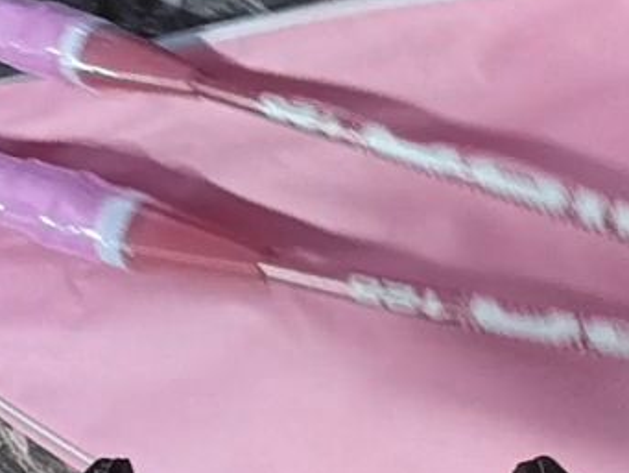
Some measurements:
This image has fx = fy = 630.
1. Estimate the depth separation of the spot at (x=117, y=326) relative to the spot at (x=404, y=98). I need it in mm. Number only.
34
2. If I drew a straight line from the spot at (x=131, y=198) to the spot at (x=117, y=326), how long would it be (mm)? Number only.
44
3. What depth would a depth sensor at the camera report for the spot at (x=216, y=368) (mm)? Number only.
178
4. what is distance of the spot at (x=502, y=0) to the camera
I need it in mm. Number only.
144
5. Please tell me the depth of the spot at (x=504, y=235) as seen from the camera. I need it in mm. Number only.
153
